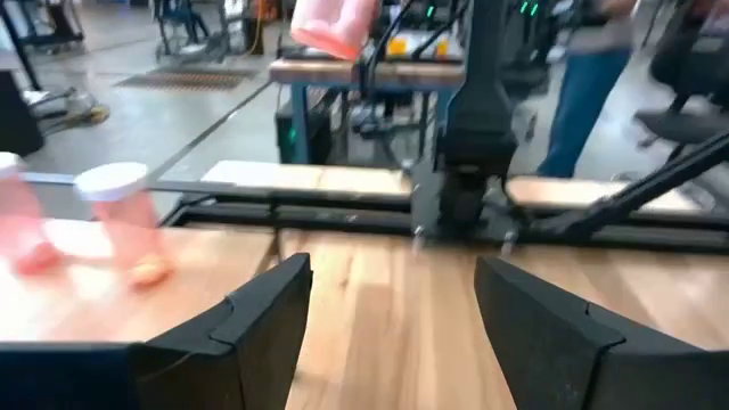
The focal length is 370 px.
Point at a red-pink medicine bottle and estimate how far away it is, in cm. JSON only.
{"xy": [112, 183], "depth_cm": 17.0}
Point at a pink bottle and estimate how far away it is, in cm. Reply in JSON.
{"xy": [29, 251], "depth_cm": 19.7}
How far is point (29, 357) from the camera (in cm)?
3.4
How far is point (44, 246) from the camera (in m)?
0.203
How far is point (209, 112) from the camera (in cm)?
333.2
